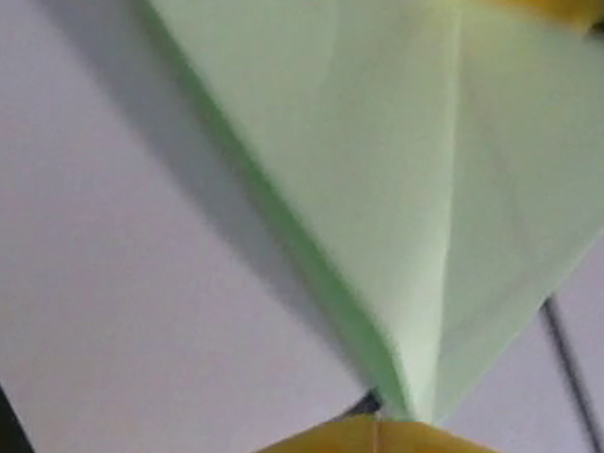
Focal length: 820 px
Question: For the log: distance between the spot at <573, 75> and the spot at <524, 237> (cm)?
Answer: 4.0 cm

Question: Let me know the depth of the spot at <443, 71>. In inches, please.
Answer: 6.1 in

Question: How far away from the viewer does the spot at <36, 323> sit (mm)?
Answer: 114 mm

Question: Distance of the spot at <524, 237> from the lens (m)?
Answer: 0.167 m

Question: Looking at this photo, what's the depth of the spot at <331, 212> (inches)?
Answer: 5.5 in

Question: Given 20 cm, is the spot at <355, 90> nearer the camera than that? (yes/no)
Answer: yes

